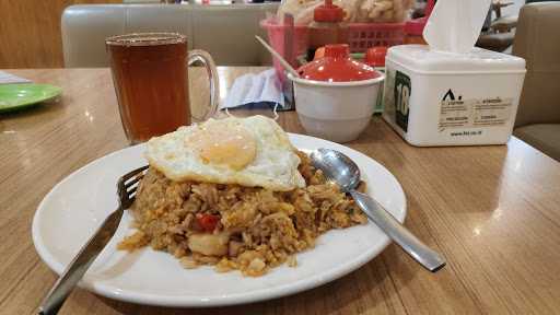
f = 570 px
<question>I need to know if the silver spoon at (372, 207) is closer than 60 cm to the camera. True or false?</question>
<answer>True.</answer>
